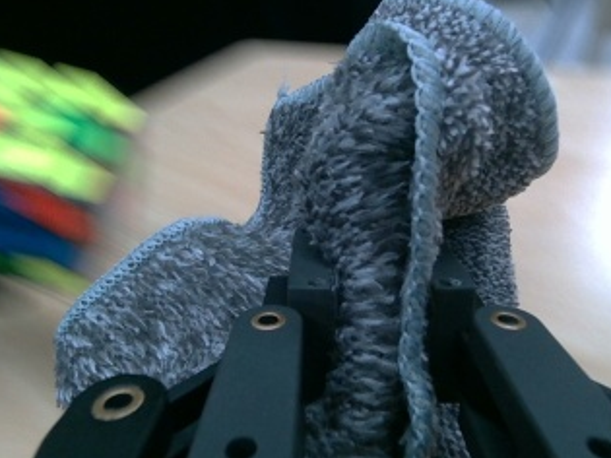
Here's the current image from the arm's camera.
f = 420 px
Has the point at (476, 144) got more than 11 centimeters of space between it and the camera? No.
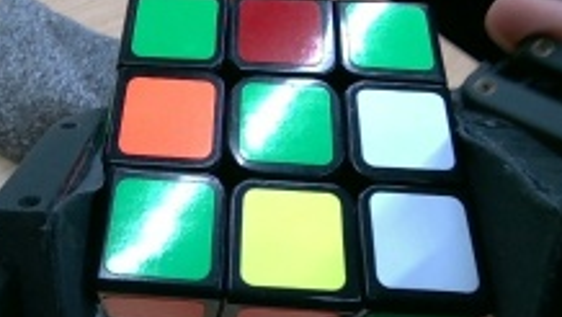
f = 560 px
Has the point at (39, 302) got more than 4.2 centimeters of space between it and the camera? Yes.
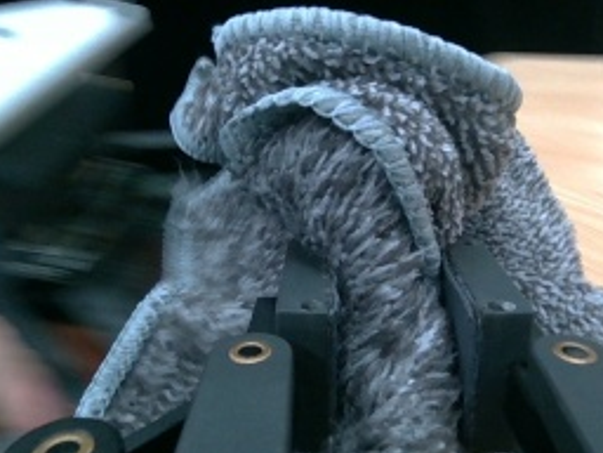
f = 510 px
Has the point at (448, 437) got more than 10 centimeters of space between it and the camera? No.
